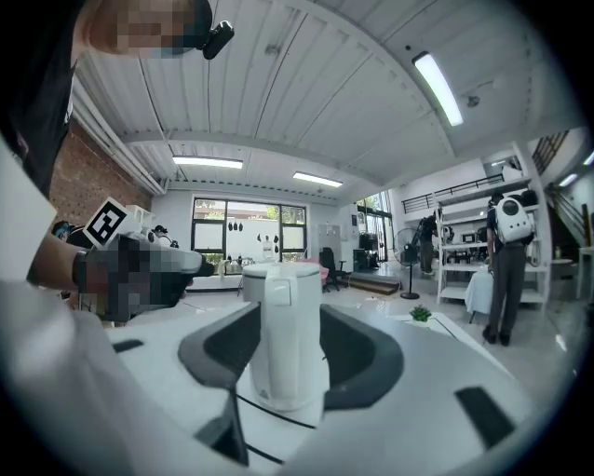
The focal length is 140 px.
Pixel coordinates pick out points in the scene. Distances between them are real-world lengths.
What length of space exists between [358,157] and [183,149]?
3.273 m

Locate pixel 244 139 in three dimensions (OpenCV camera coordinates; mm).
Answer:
(-829, -1588, 1896)

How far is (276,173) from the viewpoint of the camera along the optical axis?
10.336ft

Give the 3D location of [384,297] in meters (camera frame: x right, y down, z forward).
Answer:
(1.850, 1.244, 2.576)

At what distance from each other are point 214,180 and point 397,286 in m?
5.252

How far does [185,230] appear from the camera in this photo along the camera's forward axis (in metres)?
3.124

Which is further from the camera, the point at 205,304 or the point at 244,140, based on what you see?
the point at 205,304

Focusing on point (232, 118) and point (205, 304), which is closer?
point (232, 118)

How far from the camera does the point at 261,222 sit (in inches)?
166.38

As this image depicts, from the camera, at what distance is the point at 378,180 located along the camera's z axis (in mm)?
3308

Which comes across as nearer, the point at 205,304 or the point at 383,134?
the point at 383,134

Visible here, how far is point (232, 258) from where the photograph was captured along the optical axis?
3810 mm

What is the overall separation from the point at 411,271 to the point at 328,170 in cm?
287.8

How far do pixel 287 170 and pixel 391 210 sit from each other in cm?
529.1

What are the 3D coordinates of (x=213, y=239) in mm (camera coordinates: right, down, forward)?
(-2362, 55, 3630)

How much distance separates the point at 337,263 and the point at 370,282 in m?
1.178

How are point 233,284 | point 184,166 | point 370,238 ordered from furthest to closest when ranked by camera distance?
point 370,238 → point 233,284 → point 184,166

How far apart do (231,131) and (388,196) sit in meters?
6.723

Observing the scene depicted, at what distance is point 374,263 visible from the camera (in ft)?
16.229

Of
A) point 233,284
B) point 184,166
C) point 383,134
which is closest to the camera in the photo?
point 383,134

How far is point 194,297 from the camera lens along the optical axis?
265.5 cm

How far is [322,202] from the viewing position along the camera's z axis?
4.746 meters

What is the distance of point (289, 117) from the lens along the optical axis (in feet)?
5.308
